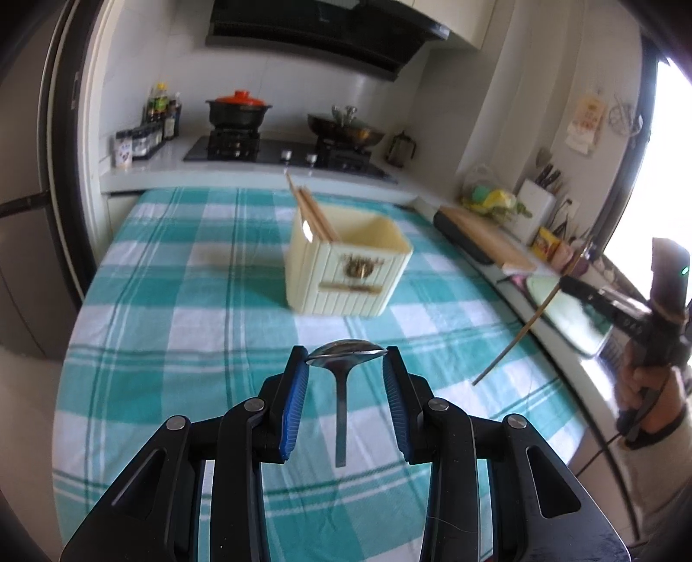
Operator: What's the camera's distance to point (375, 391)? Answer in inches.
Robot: approximately 12.8 in
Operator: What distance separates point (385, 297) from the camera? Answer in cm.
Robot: approximately 40.9 cm
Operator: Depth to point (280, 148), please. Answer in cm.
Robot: approximately 94.9 cm
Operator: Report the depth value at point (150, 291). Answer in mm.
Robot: approximately 334 mm
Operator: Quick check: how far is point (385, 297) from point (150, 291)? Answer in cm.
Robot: approximately 37.0 cm
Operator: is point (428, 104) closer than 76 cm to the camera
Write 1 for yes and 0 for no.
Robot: 0
